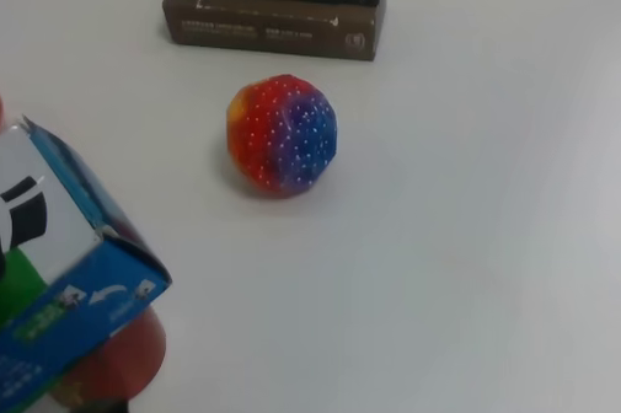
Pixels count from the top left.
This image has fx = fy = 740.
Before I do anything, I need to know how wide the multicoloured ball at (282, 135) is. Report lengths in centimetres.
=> 5.3 cm
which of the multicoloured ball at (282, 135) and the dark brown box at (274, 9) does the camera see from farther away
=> the dark brown box
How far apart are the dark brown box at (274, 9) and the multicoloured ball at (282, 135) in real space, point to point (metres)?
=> 0.115 m
